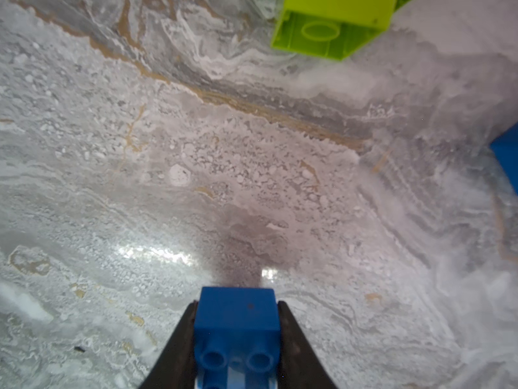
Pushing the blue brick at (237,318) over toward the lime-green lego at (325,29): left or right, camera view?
right
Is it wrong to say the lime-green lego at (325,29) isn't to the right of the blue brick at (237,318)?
yes
